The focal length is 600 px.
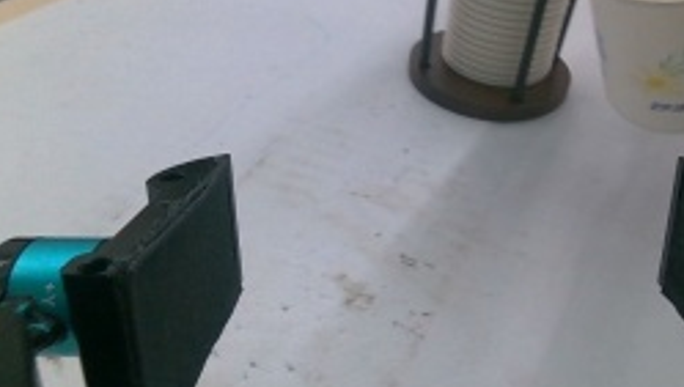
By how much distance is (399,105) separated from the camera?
1.211 ft

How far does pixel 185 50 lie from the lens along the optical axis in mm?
415

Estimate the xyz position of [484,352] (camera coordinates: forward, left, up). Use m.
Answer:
(0.234, -0.057, -0.064)

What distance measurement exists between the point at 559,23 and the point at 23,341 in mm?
350

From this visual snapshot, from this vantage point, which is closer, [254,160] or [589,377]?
[589,377]

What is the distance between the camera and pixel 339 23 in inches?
17.93

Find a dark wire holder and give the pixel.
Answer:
[493, 75]

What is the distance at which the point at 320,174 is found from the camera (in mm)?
317

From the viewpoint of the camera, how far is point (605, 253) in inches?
10.84

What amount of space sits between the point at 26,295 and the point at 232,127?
27.5 centimetres

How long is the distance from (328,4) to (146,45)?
0.146 meters

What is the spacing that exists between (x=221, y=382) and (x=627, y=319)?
0.555 feet

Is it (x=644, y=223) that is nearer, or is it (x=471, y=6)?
(x=644, y=223)

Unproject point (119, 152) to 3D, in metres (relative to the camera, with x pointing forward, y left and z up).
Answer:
(0.329, 0.117, 0.022)

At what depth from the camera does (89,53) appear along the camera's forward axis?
40.9 centimetres

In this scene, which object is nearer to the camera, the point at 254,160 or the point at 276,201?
the point at 276,201

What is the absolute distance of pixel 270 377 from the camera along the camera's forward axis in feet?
0.744

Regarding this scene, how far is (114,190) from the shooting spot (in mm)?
306
